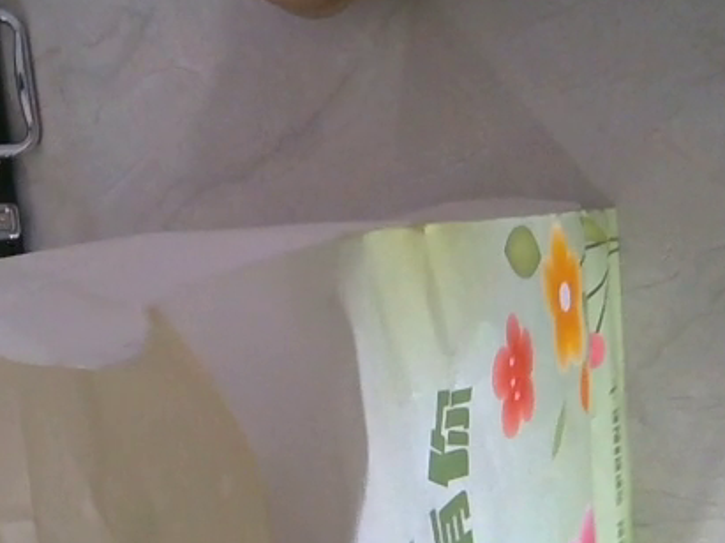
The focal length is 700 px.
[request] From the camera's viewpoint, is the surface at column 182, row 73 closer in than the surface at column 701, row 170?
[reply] No.
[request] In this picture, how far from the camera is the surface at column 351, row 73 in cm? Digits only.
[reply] 36.0
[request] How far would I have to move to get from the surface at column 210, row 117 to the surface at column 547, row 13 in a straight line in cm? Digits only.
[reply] 19.7
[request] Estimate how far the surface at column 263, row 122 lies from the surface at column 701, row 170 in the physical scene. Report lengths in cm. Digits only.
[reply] 21.9
